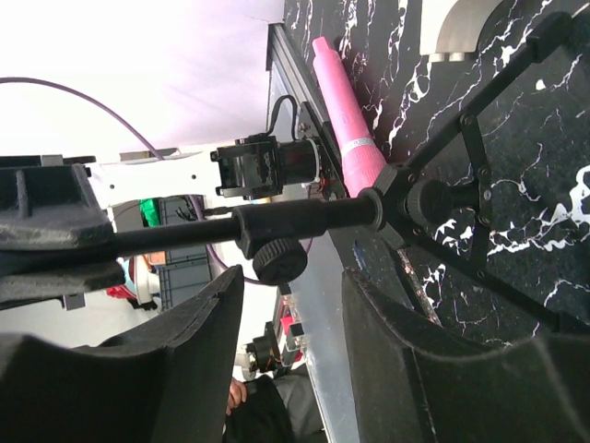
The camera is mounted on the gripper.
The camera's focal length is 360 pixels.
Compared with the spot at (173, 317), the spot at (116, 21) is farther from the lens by nineteen inches.
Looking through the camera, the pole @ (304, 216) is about six inches away.
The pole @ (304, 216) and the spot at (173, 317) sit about three inches from each other.
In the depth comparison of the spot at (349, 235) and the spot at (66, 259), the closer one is the spot at (66, 259).
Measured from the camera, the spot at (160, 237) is six inches away.
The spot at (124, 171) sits nineteen inches from the camera.
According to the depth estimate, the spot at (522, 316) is nine inches from the camera.
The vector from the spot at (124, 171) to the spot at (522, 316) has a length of nineteen inches.
